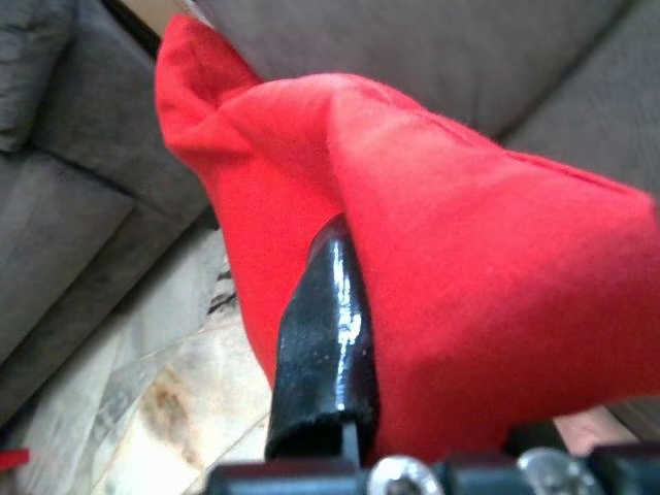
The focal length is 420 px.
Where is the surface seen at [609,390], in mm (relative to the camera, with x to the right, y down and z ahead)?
(46, 24, 67)

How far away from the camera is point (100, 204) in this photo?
80.4 centimetres

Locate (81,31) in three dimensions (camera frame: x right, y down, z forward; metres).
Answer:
(-0.380, -0.327, 0.645)

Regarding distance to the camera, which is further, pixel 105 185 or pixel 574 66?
pixel 105 185

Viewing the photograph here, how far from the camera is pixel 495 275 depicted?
68 millimetres

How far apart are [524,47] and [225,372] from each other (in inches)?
31.10

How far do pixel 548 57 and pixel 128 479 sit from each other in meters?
1.031

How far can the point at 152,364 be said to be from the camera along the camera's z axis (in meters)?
0.963

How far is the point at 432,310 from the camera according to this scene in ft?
0.235

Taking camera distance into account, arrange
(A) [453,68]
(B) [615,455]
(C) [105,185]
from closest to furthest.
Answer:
(B) [615,455], (A) [453,68], (C) [105,185]

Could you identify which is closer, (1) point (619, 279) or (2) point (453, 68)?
(1) point (619, 279)

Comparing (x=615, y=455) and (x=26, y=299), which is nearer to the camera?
(x=615, y=455)

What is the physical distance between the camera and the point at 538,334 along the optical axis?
66 mm

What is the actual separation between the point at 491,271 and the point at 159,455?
0.967 meters

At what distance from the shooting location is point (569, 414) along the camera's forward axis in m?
0.071

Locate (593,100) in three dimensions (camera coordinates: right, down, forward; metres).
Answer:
(0.128, -0.069, 0.200)

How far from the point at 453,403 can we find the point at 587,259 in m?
0.032

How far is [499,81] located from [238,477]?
0.223 m

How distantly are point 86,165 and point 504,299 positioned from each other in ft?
2.850

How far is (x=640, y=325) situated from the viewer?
0.209 ft

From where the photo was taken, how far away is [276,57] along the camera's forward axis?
224 mm

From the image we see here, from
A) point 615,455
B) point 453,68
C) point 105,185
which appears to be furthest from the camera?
point 105,185

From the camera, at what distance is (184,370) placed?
90.3 cm
